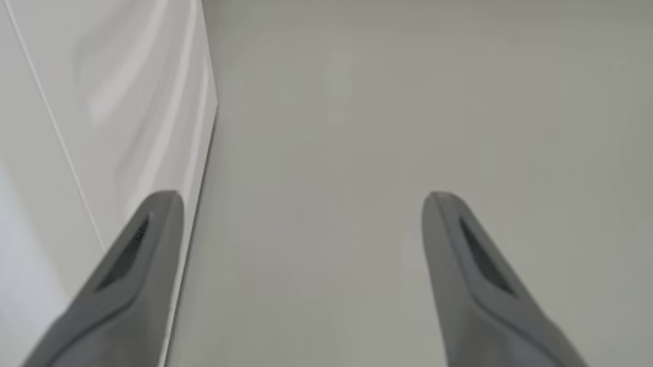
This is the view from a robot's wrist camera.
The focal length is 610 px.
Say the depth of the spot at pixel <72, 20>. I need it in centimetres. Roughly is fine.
33
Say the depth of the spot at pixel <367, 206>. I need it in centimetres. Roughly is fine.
68
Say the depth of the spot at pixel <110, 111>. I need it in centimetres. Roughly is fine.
39
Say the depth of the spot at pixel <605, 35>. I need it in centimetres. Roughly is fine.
94
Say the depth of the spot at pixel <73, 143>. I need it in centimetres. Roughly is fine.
33
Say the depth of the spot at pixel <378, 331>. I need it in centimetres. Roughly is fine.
57
